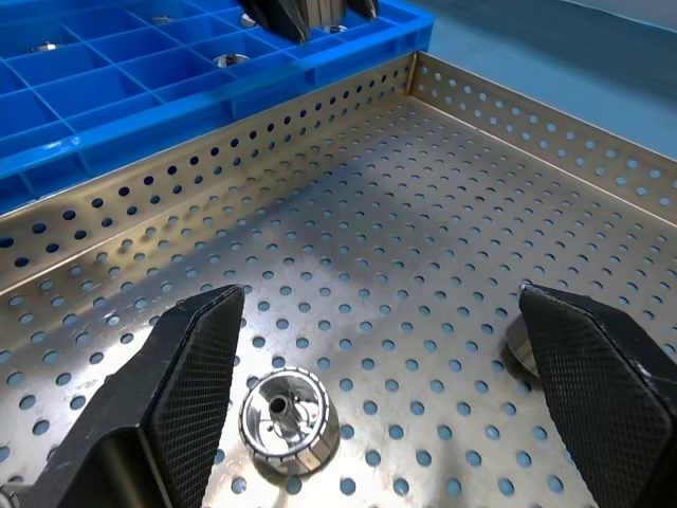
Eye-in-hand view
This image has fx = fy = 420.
The camera sees the surface at column 479, row 222 at a depth of 27.5cm.
The camera sees the surface at column 158, row 25 at a depth of 35.5cm.
The camera sees the surface at column 116, row 332 at a depth of 20.9cm.
The camera sees the surface at column 65, row 156 at a depth of 20.3cm.
The camera sees the surface at column 33, row 324 at a depth of 20.7cm.
The camera sees the surface at column 644, row 460 at a depth of 6.1cm.
The surface at column 477, row 407 is at a depth of 19.3cm.
The straight-line distance between the surface at column 116, row 332 and the surface at column 33, row 324 is 4.2cm.
